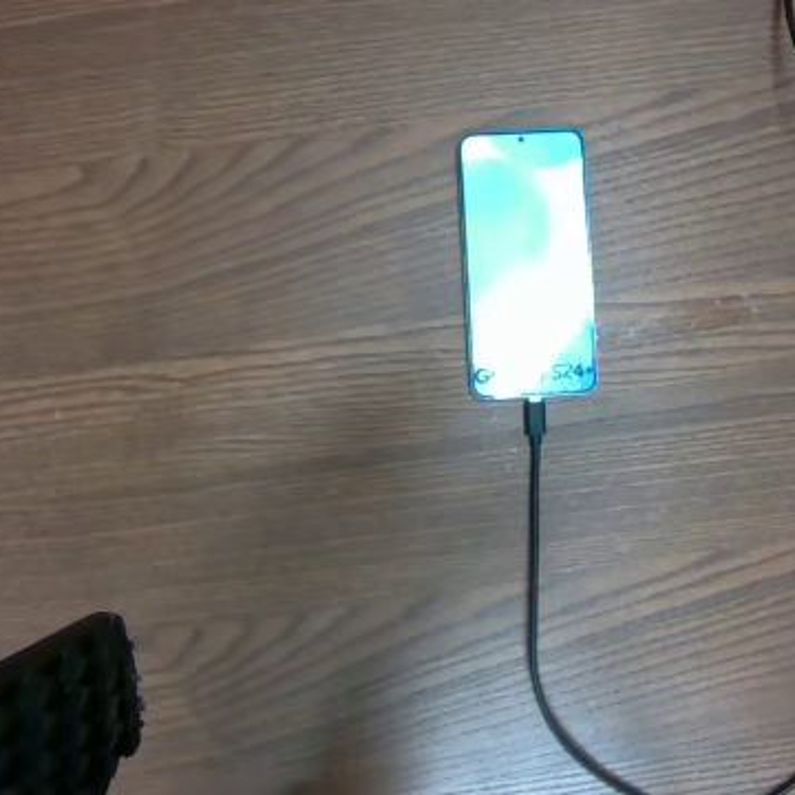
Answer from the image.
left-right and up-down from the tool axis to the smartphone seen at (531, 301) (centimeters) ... 3 right and 6 down
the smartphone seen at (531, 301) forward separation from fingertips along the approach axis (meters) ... 0.34
